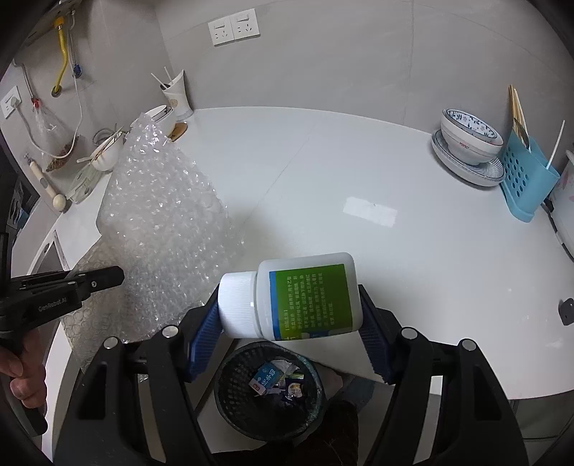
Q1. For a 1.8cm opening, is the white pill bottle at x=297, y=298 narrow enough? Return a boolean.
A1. false

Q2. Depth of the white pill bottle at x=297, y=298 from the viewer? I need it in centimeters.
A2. 9.5cm or so.

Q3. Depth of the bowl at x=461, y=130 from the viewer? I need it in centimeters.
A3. Depth: 28.4cm.

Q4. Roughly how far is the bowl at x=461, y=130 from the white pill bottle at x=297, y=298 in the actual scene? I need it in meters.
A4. They're about 0.424m apart.

